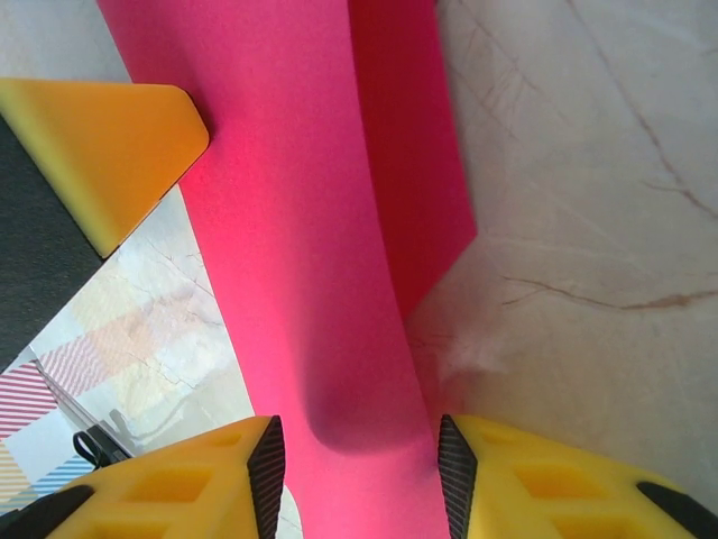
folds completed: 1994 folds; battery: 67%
Q1. Is the point at (459, 110) less than 11 cm from the camera? Write 1 for yes and 0 for no.
A1. 1

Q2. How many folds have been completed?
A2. 1994 folds

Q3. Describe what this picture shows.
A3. A gripper with yellow jaws and black ribbed tips is over a bent pinkish-red sheet on a pale, marble-like surface, with a yellow and black object and some checked, striped material at the left.

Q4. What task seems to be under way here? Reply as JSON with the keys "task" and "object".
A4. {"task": "folding or handling a sheet", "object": "pinkish-red paper-like sheet"}

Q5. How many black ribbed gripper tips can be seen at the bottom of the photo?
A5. Two tips

Q6. What's the depth to the paper at pixel (303, 247)? (Unit: cm) Round it. Tell me briefly.
A6. About 10 cm.

